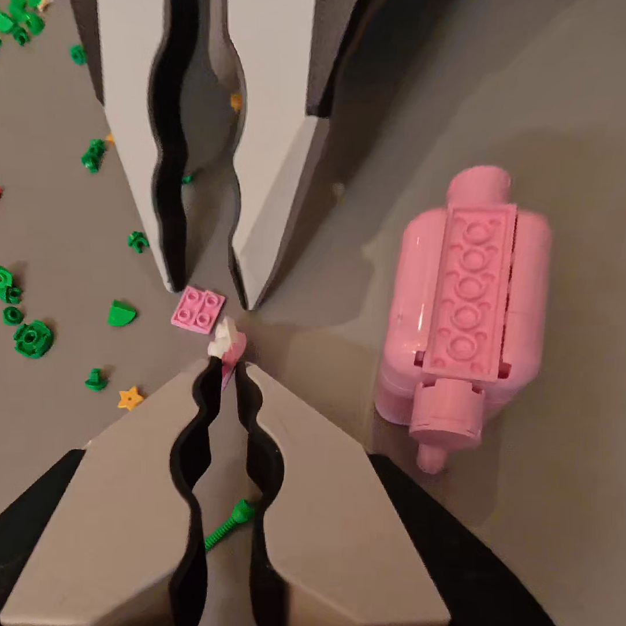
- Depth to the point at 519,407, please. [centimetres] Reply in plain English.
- The range from the camera to the point at 519,407 is 15.5 centimetres.
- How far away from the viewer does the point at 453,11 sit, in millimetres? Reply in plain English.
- Along the camera's viewing axis, the point at 453,11 is 245 millimetres out.
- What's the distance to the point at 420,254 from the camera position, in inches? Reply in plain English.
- From the viewpoint of this photo, the point at 420,254 is 5.1 inches away.
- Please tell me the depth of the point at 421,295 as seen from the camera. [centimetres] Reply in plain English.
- From where the picture was taken, the point at 421,295 is about 12.2 centimetres away.
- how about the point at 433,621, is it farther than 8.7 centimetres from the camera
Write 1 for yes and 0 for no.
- 0
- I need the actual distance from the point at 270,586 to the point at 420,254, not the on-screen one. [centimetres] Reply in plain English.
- The point at 270,586 and the point at 420,254 are 9.0 centimetres apart.
